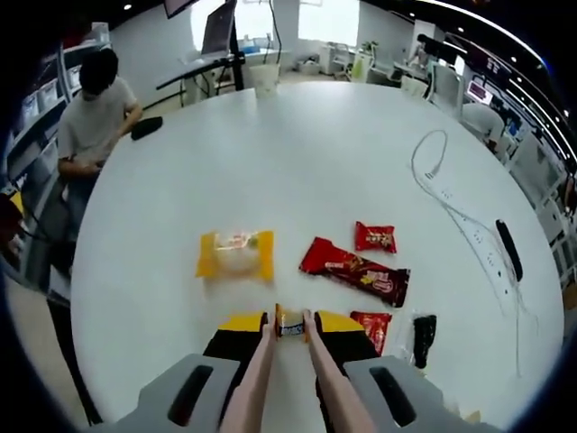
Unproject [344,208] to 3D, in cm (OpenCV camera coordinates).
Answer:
(5.8, -1.6, 20.0)

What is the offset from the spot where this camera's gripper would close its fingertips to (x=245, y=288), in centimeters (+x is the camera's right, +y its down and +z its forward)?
(-5.0, -0.1, 2.5)

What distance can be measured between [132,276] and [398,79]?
3.711m

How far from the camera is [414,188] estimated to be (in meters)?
0.223

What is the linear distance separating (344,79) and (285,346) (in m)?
4.500

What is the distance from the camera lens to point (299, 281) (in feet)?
0.513

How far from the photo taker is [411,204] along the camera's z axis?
0.207m

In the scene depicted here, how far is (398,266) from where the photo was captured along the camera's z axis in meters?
0.162

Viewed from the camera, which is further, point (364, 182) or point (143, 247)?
point (364, 182)

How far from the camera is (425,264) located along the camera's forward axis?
162 mm

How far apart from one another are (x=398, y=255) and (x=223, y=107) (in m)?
0.452

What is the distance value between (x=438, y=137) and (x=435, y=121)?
15.8 centimetres

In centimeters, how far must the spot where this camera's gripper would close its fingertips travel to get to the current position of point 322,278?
3.5

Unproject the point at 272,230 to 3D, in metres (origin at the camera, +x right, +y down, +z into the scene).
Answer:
(-0.018, 0.007, 0.185)

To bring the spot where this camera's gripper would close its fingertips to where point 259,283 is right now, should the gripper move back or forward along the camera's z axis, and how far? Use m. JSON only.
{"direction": "forward", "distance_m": 0.027}

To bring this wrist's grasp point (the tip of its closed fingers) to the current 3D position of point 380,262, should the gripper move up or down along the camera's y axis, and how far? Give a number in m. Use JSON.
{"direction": "up", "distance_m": 0.019}

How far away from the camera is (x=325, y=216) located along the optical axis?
194 mm

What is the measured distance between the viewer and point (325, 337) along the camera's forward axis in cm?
7.3

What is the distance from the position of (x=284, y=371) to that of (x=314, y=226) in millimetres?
134

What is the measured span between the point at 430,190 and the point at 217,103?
0.500 metres

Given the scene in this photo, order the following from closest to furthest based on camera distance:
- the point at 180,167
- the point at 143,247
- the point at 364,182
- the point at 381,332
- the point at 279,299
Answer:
the point at 381,332 < the point at 279,299 < the point at 143,247 < the point at 364,182 < the point at 180,167

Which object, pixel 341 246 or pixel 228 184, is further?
pixel 228 184

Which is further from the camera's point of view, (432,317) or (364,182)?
(364,182)

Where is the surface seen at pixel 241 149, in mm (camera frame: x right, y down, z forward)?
(-74, -110, 262)

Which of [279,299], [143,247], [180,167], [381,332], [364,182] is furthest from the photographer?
[180,167]

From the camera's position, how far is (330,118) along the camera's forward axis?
325 mm

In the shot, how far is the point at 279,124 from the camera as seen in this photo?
0.307 m
